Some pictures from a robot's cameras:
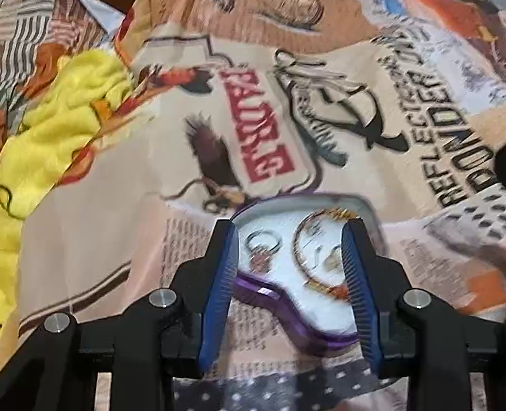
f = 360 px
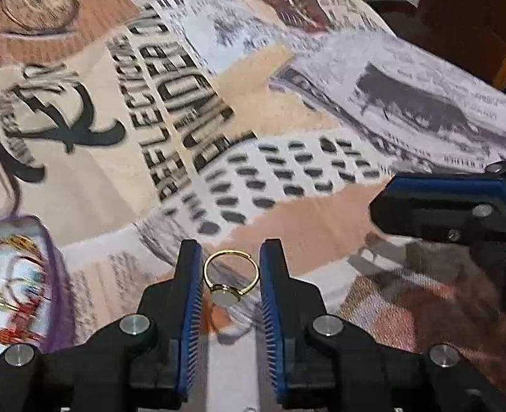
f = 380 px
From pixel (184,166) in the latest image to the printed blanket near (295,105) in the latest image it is 85 mm.
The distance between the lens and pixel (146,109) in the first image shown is 274 mm.
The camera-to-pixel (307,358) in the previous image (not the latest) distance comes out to 193 mm.
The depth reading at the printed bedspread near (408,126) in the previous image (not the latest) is 304 mm.
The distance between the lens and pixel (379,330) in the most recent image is 158 mm.
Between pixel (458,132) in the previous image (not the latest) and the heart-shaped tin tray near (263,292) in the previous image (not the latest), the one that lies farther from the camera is pixel (458,132) in the previous image (not the latest).
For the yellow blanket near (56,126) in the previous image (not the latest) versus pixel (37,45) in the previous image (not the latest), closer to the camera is the yellow blanket near (56,126) in the previous image (not the latest).
